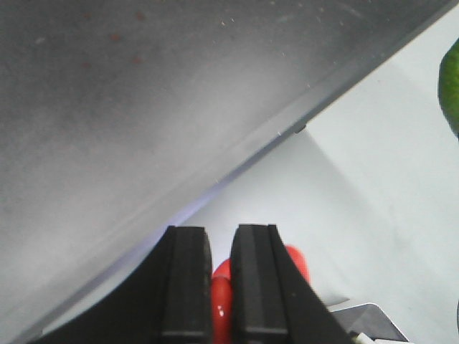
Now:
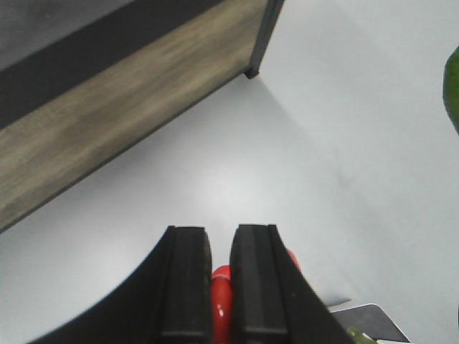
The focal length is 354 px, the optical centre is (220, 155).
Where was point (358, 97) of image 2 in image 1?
[410, 150]
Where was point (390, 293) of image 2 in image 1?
out of view
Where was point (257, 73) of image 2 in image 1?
[304, 127]
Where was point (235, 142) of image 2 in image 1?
[285, 203]
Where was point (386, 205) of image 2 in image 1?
[445, 269]
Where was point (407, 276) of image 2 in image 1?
out of view
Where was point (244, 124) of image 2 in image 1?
[293, 183]
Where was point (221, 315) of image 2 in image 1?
moved
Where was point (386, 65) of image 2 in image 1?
[435, 115]
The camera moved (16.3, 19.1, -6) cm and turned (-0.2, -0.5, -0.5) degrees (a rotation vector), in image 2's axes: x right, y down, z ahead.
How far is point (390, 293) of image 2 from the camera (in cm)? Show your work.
In image 1: out of view, so can't triangulate
Depth by eye ≈ 106.0 cm
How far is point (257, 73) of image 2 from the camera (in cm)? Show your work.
In image 1: (304, 127)
Lens distortion: small
Corrected for the turn = (304, 127) rotated by (0.2, 0.5, 0.5) degrees = (308, 126)
Shift in y = 126 - 73 = 53 px
Pixels from centre = 126 - 155 = -29 px
Depth = (focal length * move down - pixels from centre * move ahead) / shift = (354 * 19.1 - (-29) * (-6)) / 53 = (6761.4 - 174) / 53 = 6587.4 / 53 = 124.3 cm
